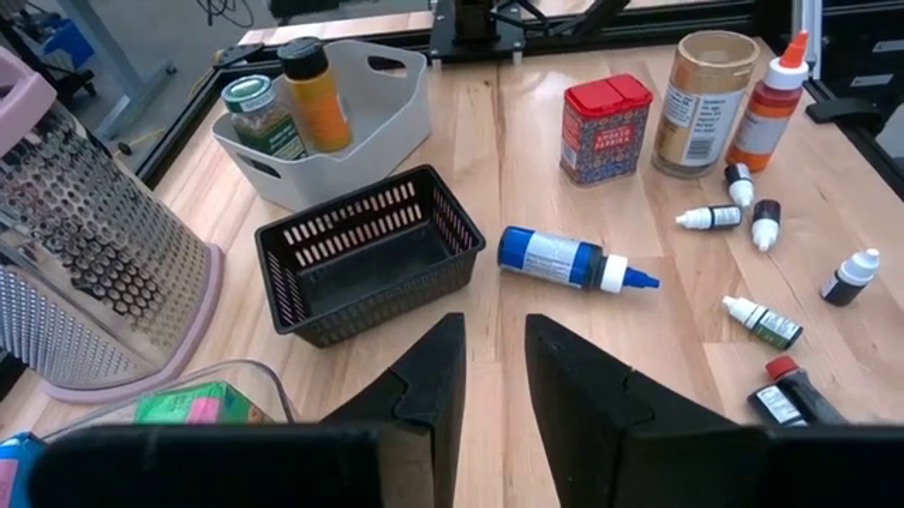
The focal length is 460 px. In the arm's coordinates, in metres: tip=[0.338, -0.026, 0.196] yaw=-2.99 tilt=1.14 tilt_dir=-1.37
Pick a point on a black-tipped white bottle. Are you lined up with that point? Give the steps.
Black-tipped white bottle: pixel (855, 273)
Spot straight below the gripper: below the image
Error right in the image ≈ 0.239 m
Error up in the image ≈ 0.143 m
Image right, in the arm's axes = (cos(yaw), sin(yaw)) = (cos(-2.99), sin(-2.99)) = (-0.989, -0.151)
Image up, in the arm's axes = (-sin(yaw), cos(yaw)) = (0.151, -0.989)
Move = error right × image right + error up × image up = 0.239 × (-0.989, -0.151) + 0.143 × (0.151, -0.989) = (-0.215, -0.178) m
Goal = tip + move = (0.338, -0.026) + (-0.215, -0.178) = (0.123, -0.204) m
Length of the move = √((-0.215)² + (-0.178)²) = 0.279 m
Lined up (within 0.02 m)? 0.279 ≥ 0.02, so no
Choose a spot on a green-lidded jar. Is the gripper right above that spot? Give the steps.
Green-lidded jar: pixel (262, 119)
Spot straight below the gripper: below the image
Error right in the image ≈ -0.199 m
Error up in the image ≈ 0.319 m
Image right, in the arm's axes = (cos(yaw), sin(yaw)) = (cos(-2.99), sin(-2.99)) = (-0.989, -0.151)
Image up, in the arm's axes = (-sin(yaw), cos(yaw)) = (0.151, -0.989)
Move = error right × image right + error up × image up = -0.199 × (-0.989, -0.151) + 0.319 × (0.151, -0.989) = (0.245, -0.285) m
Goal = tip + move = (0.338, -0.026) + (0.245, -0.285) = (0.583, -0.311) m
Length of the move = √(0.245² + (-0.285)²) = 0.376 m
Lined up (within 0.02 m)? 0.376 ≥ 0.02, so no
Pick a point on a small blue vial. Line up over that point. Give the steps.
Small blue vial: pixel (554, 258)
Spot straight below the gripper: below the image
Error right in the image ≈ 0.045 m
Error up in the image ≈ 0.178 m
Image right, in the arm's axes = (cos(yaw), sin(yaw)) = (cos(-2.99), sin(-2.99)) = (-0.989, -0.151)
Image up, in the arm's axes = (-sin(yaw), cos(yaw)) = (0.151, -0.989)
Move = error right × image right + error up × image up = 0.045 × (-0.989, -0.151) + 0.178 × (0.151, -0.989) = (-0.018, -0.183) m
Goal = tip + move = (0.338, -0.026) + (-0.018, -0.183) = (0.320, -0.209) m
Length of the move = √((-0.018)² + (-0.183)²) = 0.184 m
Lined up before the move (within 0.02 m)? 0.184 ≥ 0.02, so no
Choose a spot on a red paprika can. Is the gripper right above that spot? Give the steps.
Red paprika can: pixel (608, 103)
Spot straight below the gripper: below the image
Error right in the image ≈ 0.105 m
Error up in the image ≈ 0.294 m
Image right, in the arm's axes = (cos(yaw), sin(yaw)) = (cos(-2.99), sin(-2.99)) = (-0.989, -0.151)
Image up, in the arm's axes = (-sin(yaw), cos(yaw)) = (0.151, -0.989)
Move = error right × image right + error up × image up = 0.105 × (-0.989, -0.151) + 0.294 × (0.151, -0.989) = (-0.059, -0.307) m
Goal = tip + move = (0.338, -0.026) + (-0.059, -0.307) = (0.279, -0.333) m
Length of the move = √((-0.059)² + (-0.307)²) = 0.313 m
Lined up (within 0.02 m)? 0.313 ≥ 0.02, so no
